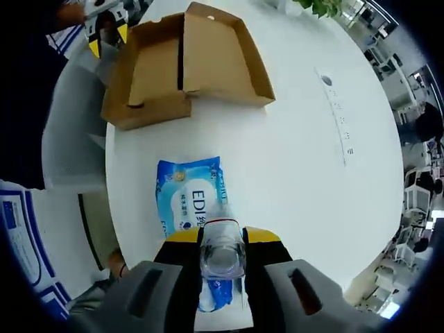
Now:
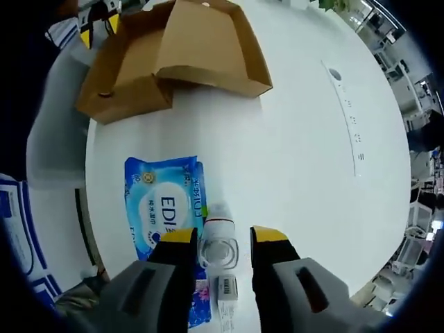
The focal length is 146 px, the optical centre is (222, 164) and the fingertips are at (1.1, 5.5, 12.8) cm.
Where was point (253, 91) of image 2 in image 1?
[260, 103]
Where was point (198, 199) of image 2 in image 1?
[224, 190]
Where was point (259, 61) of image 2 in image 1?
[263, 76]
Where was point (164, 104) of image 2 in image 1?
[184, 113]
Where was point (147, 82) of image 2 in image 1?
[177, 97]
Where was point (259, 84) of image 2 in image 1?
[265, 98]
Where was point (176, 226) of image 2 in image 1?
[205, 214]
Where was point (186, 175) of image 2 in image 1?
[213, 172]
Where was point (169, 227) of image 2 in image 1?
[199, 216]
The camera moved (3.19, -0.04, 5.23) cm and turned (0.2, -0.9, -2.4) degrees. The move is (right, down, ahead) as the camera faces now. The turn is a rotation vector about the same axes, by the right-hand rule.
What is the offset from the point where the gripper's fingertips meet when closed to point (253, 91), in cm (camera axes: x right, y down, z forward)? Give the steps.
In image 1: (260, 103)
Lens distortion: too large to triangulate
Depth ≈ 19.2 cm
Right of the camera ≈ 4.5 cm
Down from the camera ≈ -10.6 cm
Offset = (right, down, depth) − fingertips = (4.5, -10.6, 19.2) − (1.1, 5.5, 12.8) = (3.4, -16.1, 6.4) cm
If I closed now, would that point be between the fingertips? no
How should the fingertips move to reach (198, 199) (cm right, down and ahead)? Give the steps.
In image 1: (224, 190)
Lens distortion: small
Corrected for the turn = (224, 190) rotated by (-0.2, 0.9, 2.4) degrees = (225, 191)
Disparity in x = 225 − 198 = 27 px
Pixels from centre = 225 − 222 = 3 px
Depth = (focal length × move right − pixels from centre × move ahead) ÷ disparity = (146 × 3.19 − 3 × 5.23) ÷ 27 = (465.74 − 15.69) ÷ 27 = 450.05 ÷ 27 = 16.7 cm
Right of the camera ≈ -2.8 cm
Down from the camera ≈ 4.2 cm
Offset = (right, down, depth) − fingertips = (-2.8, 4.2, 16.7) − (1.1, 5.5, 12.8) = (-3.9, -1.3, 3.9) cm
If I closed now, would that point be between the fingertips? no
